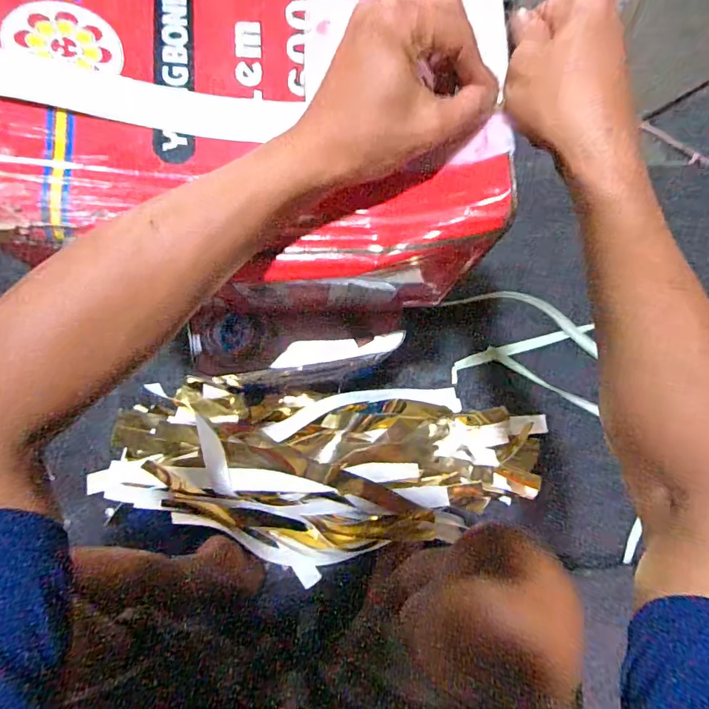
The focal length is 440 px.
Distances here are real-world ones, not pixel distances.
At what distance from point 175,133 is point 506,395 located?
2.026 feet

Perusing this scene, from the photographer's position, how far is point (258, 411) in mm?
661

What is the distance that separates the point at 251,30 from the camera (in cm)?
31.2

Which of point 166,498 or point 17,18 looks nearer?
point 17,18

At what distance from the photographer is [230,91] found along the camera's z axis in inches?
12.05

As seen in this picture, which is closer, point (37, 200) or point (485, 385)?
point (37, 200)

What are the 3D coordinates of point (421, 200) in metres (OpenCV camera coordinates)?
(0.045, -0.103, 0.298)

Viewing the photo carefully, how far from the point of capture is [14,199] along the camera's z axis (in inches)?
10.19

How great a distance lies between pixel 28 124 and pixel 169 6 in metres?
0.127

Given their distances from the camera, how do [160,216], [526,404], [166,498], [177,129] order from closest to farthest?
1. [160,216]
2. [177,129]
3. [166,498]
4. [526,404]

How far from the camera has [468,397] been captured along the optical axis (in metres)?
0.735

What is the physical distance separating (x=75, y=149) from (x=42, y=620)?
1.083ft

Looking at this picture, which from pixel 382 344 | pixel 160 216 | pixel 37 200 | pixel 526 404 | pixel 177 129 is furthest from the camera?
pixel 526 404

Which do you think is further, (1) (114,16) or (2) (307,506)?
(2) (307,506)

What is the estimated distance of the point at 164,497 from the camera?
0.638 metres

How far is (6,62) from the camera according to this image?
0.882 feet

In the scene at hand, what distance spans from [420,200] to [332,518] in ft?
1.683

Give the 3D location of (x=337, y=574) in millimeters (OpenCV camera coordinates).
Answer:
(-26, 339, 685)

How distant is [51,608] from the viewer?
33.2 cm

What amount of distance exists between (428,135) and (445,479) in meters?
0.505

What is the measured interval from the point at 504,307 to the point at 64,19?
630 mm

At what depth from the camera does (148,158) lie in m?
0.292

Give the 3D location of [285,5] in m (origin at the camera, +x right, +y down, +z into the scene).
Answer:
(-0.049, -0.247, 0.315)
